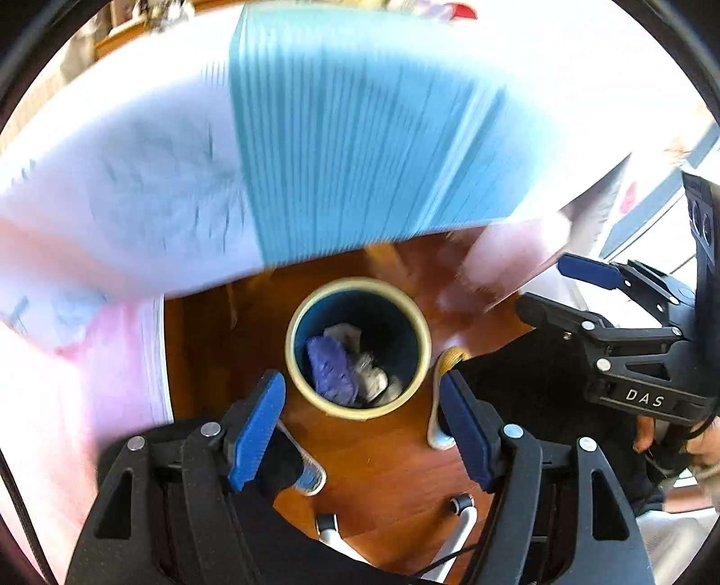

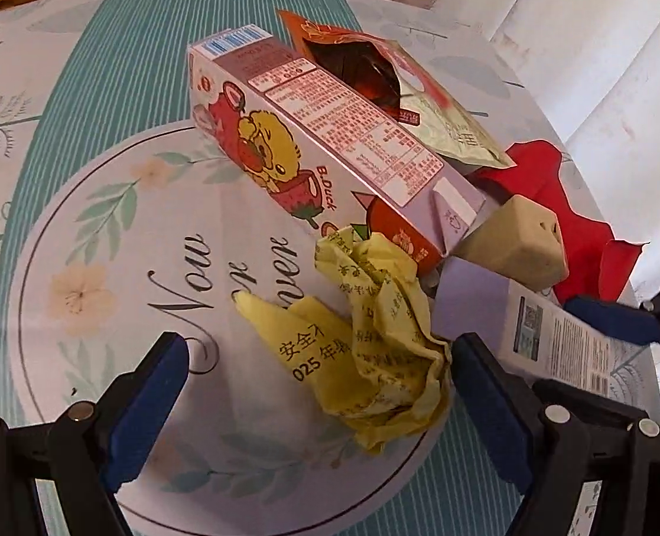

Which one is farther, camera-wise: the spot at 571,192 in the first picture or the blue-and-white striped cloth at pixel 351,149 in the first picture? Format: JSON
{"estimate": "spot at 571,192 in the first picture"}
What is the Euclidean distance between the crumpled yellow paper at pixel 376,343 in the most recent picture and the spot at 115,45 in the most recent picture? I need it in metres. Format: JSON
{"estimate_m": 0.251}
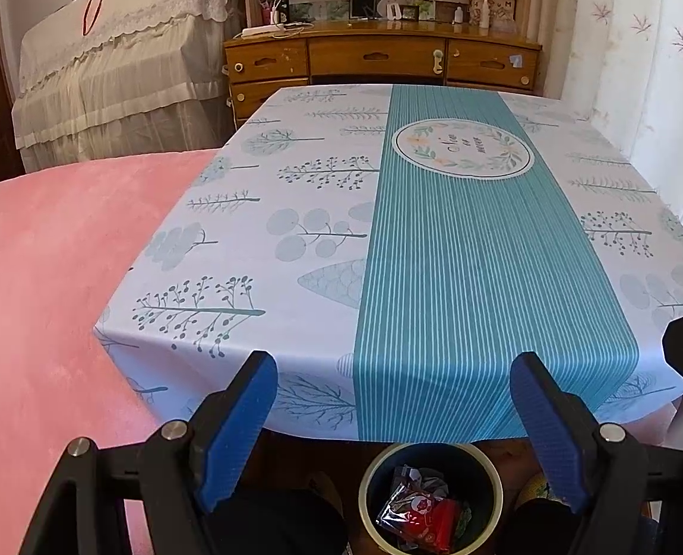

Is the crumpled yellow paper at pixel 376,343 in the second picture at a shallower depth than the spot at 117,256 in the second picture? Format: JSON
{"estimate": true}
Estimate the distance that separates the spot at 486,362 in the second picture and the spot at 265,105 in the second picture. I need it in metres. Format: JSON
{"estimate_m": 0.115}
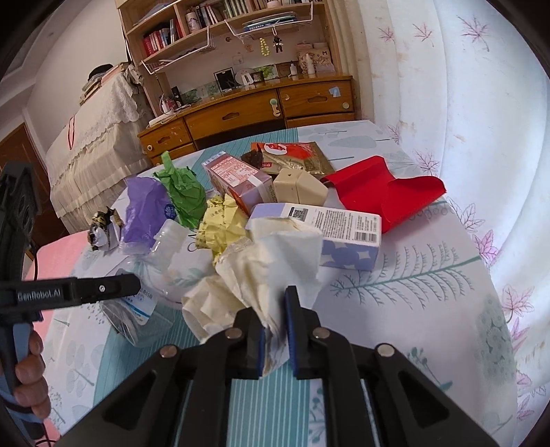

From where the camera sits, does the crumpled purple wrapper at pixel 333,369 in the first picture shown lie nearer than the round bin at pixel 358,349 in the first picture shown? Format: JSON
{"estimate": true}
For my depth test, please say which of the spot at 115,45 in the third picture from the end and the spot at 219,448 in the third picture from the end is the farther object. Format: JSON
{"estimate": "spot at 115,45 in the third picture from the end"}
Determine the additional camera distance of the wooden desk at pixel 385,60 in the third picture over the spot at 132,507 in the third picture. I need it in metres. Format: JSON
{"estimate_m": 0.812}
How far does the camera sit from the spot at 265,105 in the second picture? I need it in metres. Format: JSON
{"estimate_m": 0.123}
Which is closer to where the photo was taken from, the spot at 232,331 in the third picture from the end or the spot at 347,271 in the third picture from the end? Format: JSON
{"estimate": "spot at 347,271 in the third picture from the end"}
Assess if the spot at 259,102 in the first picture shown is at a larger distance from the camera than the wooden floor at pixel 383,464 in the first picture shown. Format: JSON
{"estimate": false}
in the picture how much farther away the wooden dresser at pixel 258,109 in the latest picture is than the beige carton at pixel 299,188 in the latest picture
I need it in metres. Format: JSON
{"estimate_m": 0.710}
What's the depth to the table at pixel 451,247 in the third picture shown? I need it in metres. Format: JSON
{"estimate_m": 0.325}
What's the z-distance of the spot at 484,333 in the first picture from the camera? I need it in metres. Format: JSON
{"estimate_m": 0.781}
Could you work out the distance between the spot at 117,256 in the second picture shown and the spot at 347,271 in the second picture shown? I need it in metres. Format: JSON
{"estimate_m": 0.098}
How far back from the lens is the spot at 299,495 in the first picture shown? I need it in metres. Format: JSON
{"estimate_m": 0.528}
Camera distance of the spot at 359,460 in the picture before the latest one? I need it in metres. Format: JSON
{"estimate_m": 0.799}
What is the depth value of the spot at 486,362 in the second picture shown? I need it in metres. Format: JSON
{"estimate_m": 0.096}
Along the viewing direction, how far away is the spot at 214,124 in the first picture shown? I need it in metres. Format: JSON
{"estimate_m": 0.082}
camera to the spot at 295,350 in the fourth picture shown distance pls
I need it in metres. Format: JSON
{"estimate_m": 0.070}
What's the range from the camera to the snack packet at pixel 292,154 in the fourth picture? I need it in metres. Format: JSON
{"estimate_m": 0.279}
